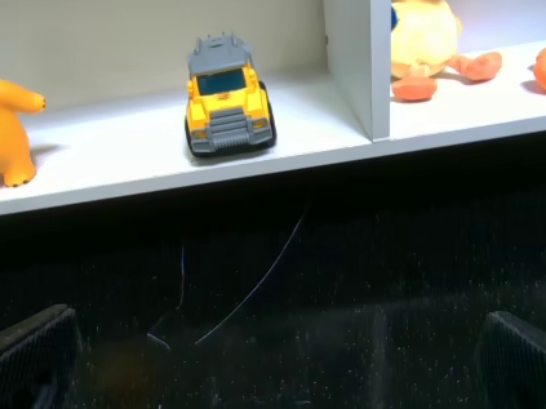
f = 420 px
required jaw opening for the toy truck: 0.05 metres
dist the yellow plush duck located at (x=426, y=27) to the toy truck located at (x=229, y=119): 0.18 metres
